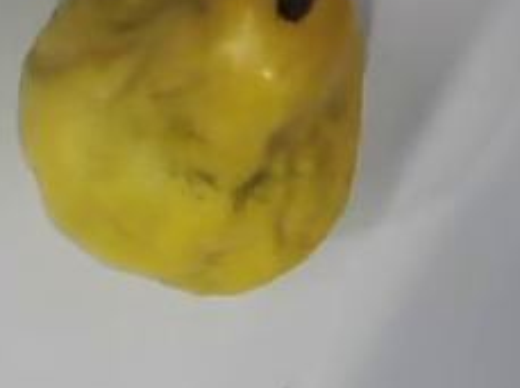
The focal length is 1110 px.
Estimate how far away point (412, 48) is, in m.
0.26
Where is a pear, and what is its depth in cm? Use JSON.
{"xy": [191, 103], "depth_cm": 18.1}
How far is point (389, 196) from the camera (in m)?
0.26
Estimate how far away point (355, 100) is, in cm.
21.7
